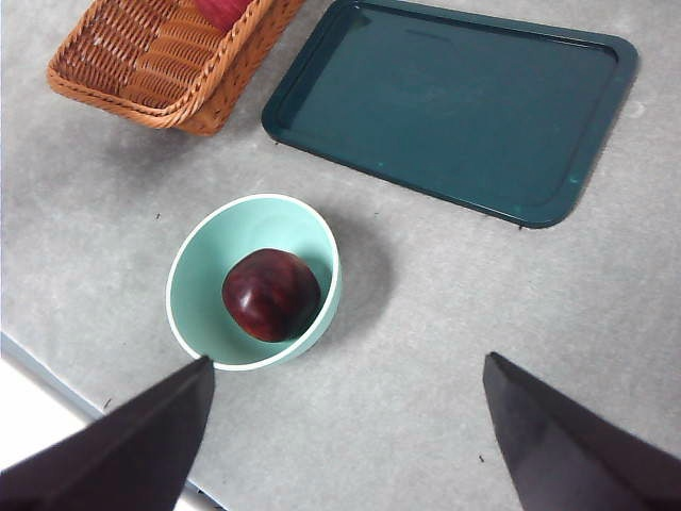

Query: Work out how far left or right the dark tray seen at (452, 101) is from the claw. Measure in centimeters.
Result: right: 8.1 cm
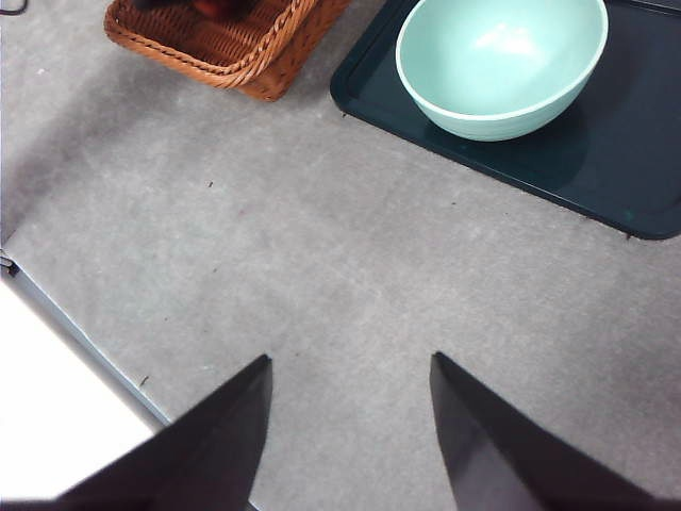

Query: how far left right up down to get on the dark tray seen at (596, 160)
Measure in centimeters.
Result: right: 15.2 cm and up: 1.9 cm
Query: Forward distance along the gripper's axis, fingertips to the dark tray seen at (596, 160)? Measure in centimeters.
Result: 19.3 cm
